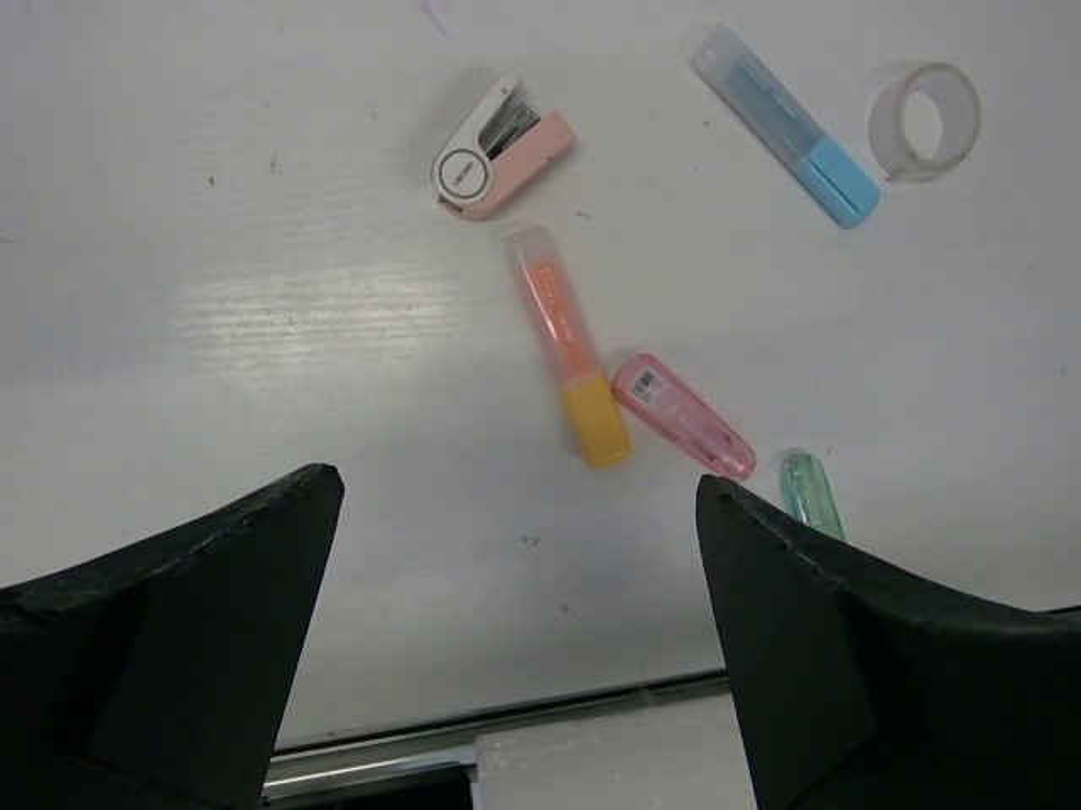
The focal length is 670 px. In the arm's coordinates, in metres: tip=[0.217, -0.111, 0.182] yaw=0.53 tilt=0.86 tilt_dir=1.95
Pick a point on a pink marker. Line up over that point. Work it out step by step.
Pink marker: at (647, 388)
Going straight down, the gripper lands at: (467, 431)
Gap right in the image ≈ 0.084 m
Gap up in the image ≈ 0.021 m
Image right, in the arm's axes = (cos(yaw), sin(yaw)) = (cos(0.53), sin(0.53)) = (0.863, 0.506)
Image up, in the arm's axes = (-sin(yaw), cos(yaw)) = (-0.506, 0.863)
Move = gap right × image right + gap up × image up = 0.084 × (0.863, 0.506) + 0.021 × (-0.506, 0.863) = (0.062, 0.061) m
Target = tip + move = (0.217, -0.111) + (0.062, 0.061) = (0.279, -0.050) m
Length of the move = √(0.062² + 0.061²) = 0.087 m
Lined up already (within 0.02 m)? 0.087 ≥ 0.02, so no
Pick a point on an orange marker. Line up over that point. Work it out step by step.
Orange marker: at (592, 409)
Going straight down, the gripper lands at: (467, 431)
Gap right in the image ≈ 0.058 m
Gap up in the image ≈ 0.011 m
Image right, in the arm's axes = (cos(yaw), sin(yaw)) = (cos(0.53), sin(0.53)) = (0.863, 0.506)
Image up, in the arm's axes = (-sin(yaw), cos(yaw)) = (-0.506, 0.863)
Move = gap right × image right + gap up × image up = 0.058 × (0.863, 0.506) + 0.011 × (-0.506, 0.863) = (0.044, 0.039) m
Target = tip + move = (0.217, -0.111) + (0.044, 0.039) = (0.261, -0.072) m
Length of the move = √(0.044² + 0.039²) = 0.059 m
Lined up already (within 0.02 m)? 0.059 ≥ 0.02, so no
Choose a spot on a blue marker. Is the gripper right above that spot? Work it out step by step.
Blue marker: at (727, 63)
Going straight down, the gripper lands at: (467, 431)
Gap right in the image ≈ 0.121 m
Gap up in the image ≈ 0.176 m
Image right, in the arm's axes = (cos(yaw), sin(yaw)) = (cos(0.53), sin(0.53)) = (0.863, 0.506)
Image up, in the arm's axes = (-sin(yaw), cos(yaw)) = (-0.506, 0.863)
Move = gap right × image right + gap up × image up = 0.121 × (0.863, 0.506) + 0.176 × (-0.506, 0.863) = (0.015, 0.213) m
Target = tip + move = (0.217, -0.111) + (0.015, 0.213) = (0.232, 0.102) m
Length of the move = √(0.015² + 0.213²) = 0.214 m
Lined up (within 0.02 m)? 0.214 ≥ 0.02, so no
